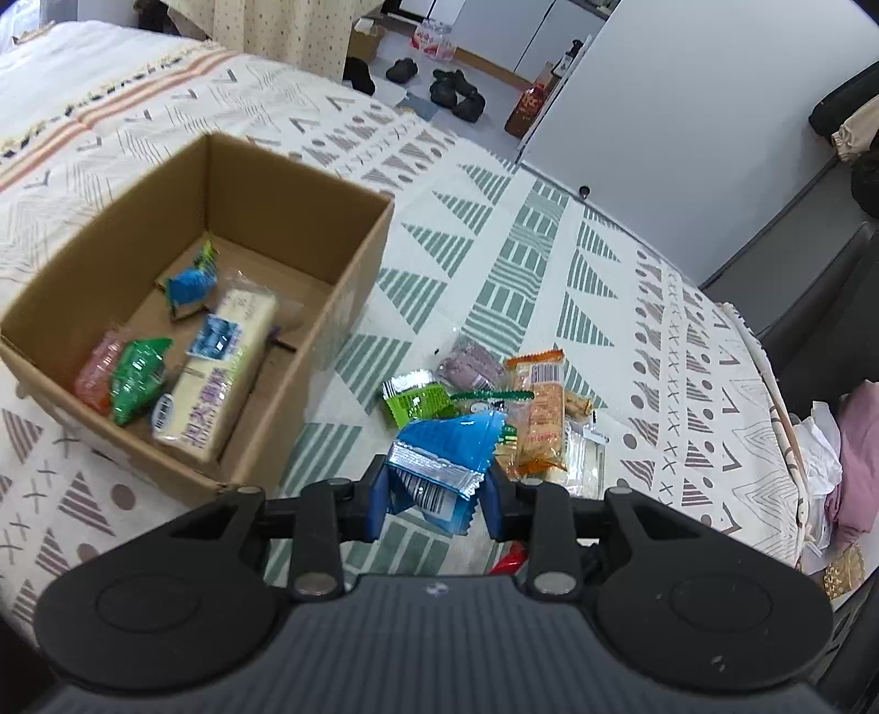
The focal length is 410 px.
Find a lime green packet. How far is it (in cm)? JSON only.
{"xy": [417, 401], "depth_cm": 25.0}
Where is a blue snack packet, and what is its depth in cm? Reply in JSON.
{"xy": [439, 455], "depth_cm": 12.8}
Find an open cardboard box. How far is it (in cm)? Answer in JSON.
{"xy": [329, 258], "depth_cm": 27.6}
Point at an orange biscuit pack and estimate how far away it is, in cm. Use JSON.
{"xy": [541, 417], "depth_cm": 27.2}
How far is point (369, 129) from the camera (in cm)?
46.0
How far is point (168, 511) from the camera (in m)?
0.183
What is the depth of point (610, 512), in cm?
8.6
